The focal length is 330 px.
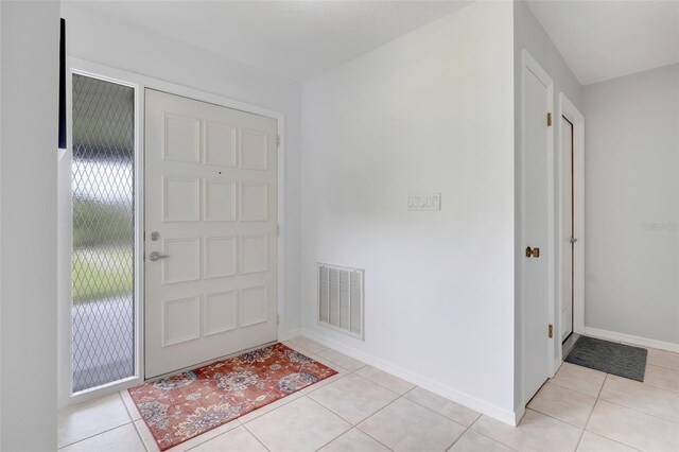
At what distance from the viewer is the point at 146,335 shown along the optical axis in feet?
7.91

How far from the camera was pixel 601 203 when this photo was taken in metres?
3.37

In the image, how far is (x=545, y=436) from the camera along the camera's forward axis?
1.82 metres

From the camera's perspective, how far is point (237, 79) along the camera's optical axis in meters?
2.87

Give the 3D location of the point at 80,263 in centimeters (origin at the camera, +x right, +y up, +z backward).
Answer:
(-167, -24, -215)

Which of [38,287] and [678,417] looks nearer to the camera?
[38,287]

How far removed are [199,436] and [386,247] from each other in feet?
5.57

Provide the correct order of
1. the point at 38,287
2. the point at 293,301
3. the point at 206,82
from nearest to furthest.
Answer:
1. the point at 38,287
2. the point at 206,82
3. the point at 293,301

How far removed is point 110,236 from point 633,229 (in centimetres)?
448

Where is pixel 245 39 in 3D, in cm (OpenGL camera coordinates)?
(-71, 141, -252)

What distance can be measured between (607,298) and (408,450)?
9.48 feet

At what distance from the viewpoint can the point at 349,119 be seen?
2893mm

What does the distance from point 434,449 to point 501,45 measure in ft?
7.46

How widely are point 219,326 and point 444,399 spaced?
71.9 inches

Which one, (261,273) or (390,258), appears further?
(261,273)

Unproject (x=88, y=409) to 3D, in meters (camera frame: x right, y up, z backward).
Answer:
(-1.56, -1.14, -2.07)

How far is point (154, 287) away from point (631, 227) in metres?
4.26

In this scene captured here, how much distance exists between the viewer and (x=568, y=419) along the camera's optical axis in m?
1.97

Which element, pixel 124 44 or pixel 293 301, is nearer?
pixel 124 44

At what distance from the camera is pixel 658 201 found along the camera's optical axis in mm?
3049

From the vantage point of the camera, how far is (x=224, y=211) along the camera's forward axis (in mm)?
2805

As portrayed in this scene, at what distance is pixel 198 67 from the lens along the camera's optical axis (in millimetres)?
2646

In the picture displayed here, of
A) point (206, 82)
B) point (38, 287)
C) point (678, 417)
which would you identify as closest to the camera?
point (38, 287)
